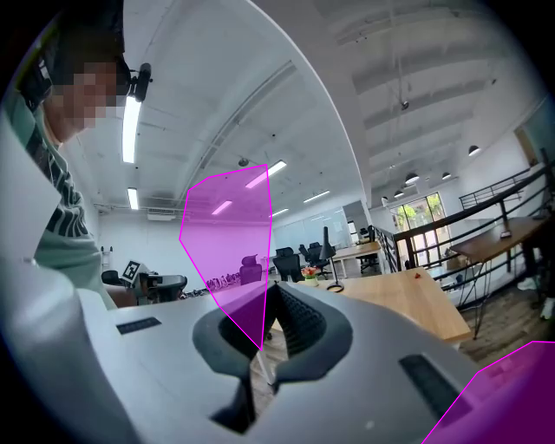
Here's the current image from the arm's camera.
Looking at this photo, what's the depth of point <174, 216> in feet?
13.3 feet

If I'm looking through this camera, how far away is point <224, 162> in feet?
10.9 feet

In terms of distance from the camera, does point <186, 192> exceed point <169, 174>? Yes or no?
yes

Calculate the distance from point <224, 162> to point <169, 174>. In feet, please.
5.2 feet

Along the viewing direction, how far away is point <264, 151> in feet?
10.8 feet

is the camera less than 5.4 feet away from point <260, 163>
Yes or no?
no

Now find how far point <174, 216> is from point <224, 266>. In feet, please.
9.7 feet

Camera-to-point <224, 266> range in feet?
18.1 feet

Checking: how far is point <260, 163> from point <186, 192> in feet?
8.7 feet

